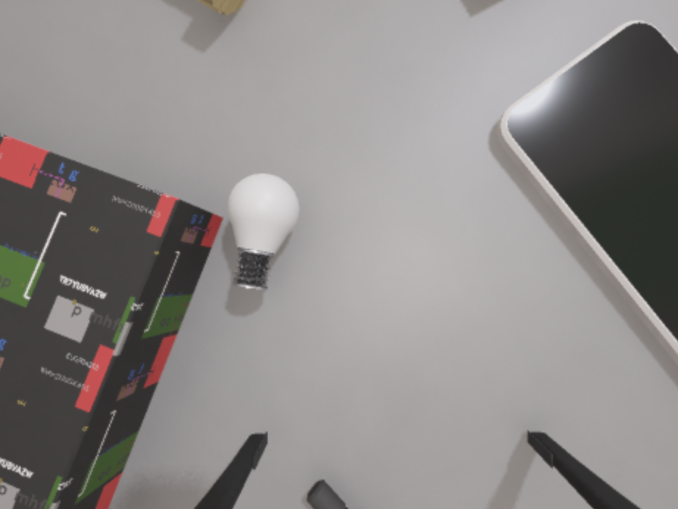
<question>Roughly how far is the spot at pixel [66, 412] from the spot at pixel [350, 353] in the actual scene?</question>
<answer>~0.093 m</answer>
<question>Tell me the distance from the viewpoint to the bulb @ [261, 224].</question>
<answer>~0.125 m</answer>
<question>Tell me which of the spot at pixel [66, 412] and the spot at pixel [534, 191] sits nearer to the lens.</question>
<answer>the spot at pixel [66, 412]</answer>
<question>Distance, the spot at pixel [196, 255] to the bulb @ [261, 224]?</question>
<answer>~0.033 m</answer>
